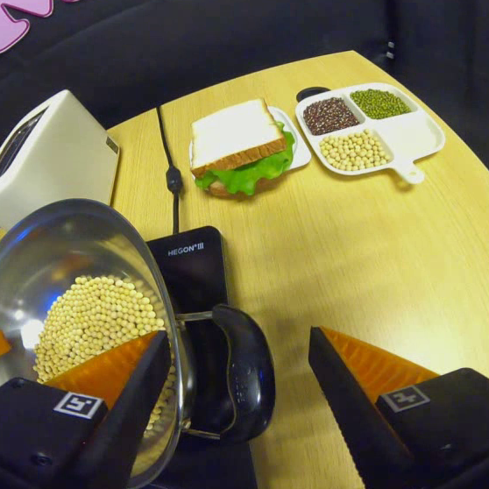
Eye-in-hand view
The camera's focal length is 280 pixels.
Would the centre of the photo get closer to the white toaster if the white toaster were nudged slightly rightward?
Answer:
yes
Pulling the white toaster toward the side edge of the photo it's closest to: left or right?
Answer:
left
